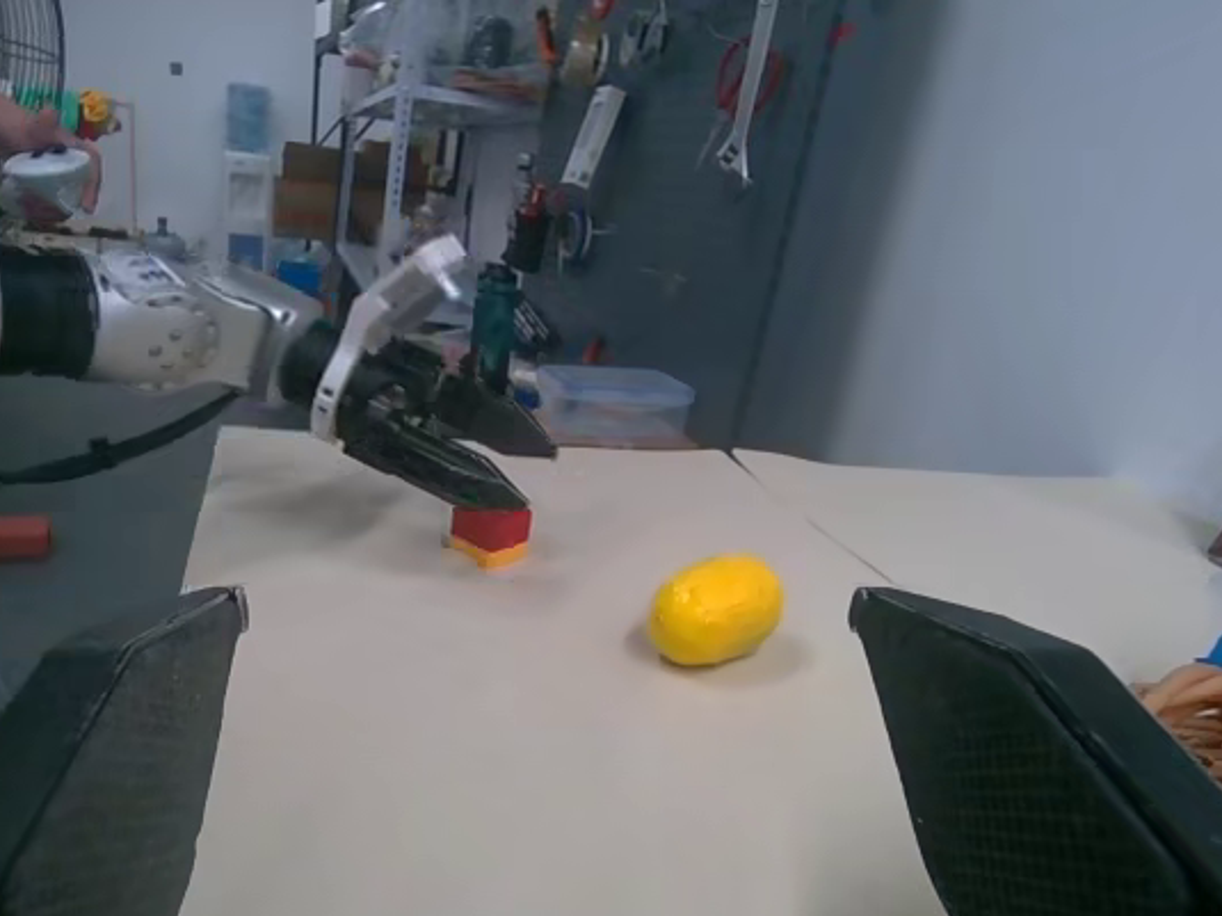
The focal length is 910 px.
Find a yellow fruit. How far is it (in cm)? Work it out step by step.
Pixel: (720, 606)
Edge pixels: (649, 630), (783, 590)
Size in the image = √((783 − 649)² + (630 − 590)²) = 140 px
Physical size ≈ 6.2 cm
Depth = focal length × physical size / size in the image = 910 × 6.2 / 140 = 40.3 cm
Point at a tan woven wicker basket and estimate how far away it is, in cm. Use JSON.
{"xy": [1195, 702], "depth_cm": 20.8}
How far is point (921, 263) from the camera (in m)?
1.052
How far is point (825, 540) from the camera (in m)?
0.566
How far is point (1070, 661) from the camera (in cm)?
7.1
